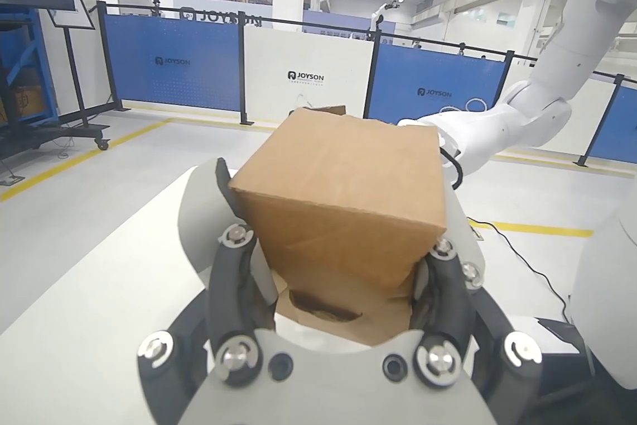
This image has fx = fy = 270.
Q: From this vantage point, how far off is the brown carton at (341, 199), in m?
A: ~0.089 m
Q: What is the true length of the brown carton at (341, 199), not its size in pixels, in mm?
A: ~104 mm
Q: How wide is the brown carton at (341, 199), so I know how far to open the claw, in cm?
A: ~6.7 cm
